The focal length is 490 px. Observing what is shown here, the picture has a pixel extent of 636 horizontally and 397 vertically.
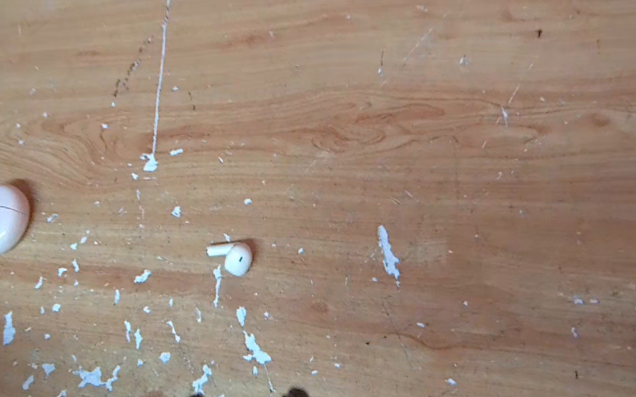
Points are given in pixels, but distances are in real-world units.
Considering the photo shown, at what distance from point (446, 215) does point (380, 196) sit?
3.8 cm

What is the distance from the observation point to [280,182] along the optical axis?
1.051ft

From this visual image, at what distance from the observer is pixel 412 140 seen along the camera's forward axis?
0.314m

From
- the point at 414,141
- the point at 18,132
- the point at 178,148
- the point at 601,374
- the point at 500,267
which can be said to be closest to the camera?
the point at 601,374

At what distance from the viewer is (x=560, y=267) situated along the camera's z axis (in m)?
0.274

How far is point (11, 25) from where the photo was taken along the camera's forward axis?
1.423 feet

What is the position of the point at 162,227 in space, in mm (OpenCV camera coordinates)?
(-108, 18, 324)

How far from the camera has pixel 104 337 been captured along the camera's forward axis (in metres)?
0.303

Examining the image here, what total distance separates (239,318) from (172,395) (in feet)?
0.182

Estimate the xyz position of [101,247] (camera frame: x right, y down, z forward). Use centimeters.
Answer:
(-15.2, 3.1, 32.7)

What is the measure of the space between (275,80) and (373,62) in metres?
0.070

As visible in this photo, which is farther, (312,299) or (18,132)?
(18,132)

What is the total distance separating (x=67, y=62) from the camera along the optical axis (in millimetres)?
399

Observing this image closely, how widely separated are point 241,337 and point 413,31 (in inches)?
8.70

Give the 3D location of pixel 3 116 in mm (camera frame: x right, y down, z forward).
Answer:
(-279, -67, 391)

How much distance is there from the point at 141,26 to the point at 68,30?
80 millimetres

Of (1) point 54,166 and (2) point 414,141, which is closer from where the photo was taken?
(2) point 414,141

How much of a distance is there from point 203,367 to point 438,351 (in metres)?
0.130

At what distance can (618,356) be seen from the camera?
257 mm

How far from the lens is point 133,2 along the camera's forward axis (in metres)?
0.409

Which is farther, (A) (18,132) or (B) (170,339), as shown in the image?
(A) (18,132)

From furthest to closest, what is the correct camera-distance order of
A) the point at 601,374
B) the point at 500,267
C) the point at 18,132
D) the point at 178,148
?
the point at 18,132, the point at 178,148, the point at 500,267, the point at 601,374

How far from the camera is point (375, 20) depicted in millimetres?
352
